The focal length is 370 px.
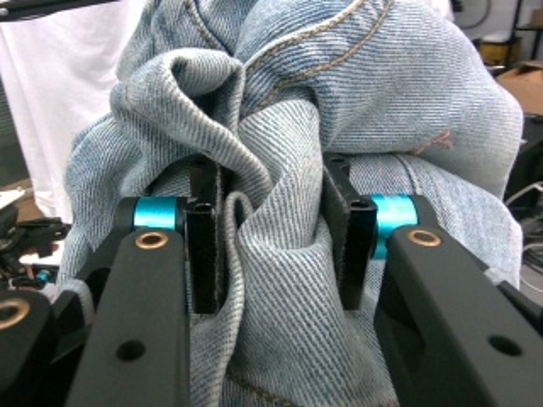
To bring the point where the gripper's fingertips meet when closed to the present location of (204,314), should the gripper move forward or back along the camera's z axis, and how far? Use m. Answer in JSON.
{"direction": "back", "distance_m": 0.020}

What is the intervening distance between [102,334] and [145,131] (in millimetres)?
61

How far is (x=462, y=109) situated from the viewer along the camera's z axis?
0.127 metres

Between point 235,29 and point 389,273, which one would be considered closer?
point 389,273

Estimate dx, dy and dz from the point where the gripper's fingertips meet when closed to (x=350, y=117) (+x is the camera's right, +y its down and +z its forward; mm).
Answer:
(25, -32, 0)

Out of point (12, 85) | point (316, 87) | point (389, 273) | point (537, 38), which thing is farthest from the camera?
point (537, 38)

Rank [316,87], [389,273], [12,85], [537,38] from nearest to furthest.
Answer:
[389,273] < [316,87] < [12,85] < [537,38]

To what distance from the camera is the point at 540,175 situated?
1451mm

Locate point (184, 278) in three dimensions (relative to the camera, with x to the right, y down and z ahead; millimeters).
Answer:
(-16, 13, 64)

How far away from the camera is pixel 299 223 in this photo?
0.094 meters

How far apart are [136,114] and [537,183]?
166.3 centimetres

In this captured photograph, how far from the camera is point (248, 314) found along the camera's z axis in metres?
0.088

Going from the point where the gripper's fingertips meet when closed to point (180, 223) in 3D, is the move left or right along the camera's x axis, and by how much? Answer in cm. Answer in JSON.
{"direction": "left", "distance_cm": 2.0}

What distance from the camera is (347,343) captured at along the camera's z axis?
8.7 centimetres

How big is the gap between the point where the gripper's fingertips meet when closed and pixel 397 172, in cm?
4.9

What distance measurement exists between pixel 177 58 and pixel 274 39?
3.1cm

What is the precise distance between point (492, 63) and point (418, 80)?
3.067m

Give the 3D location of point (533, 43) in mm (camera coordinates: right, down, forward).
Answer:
(1701, -1048, 2563)

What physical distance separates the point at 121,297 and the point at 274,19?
0.284 ft

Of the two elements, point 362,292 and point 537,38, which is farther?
point 537,38

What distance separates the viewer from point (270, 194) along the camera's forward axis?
93mm

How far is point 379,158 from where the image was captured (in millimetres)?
132

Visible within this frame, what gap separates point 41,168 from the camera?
165.1cm

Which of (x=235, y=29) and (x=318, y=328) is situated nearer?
(x=318, y=328)

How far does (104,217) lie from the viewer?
0.111m

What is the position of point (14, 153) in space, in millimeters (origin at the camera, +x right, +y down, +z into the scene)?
(-1668, -326, 2238)
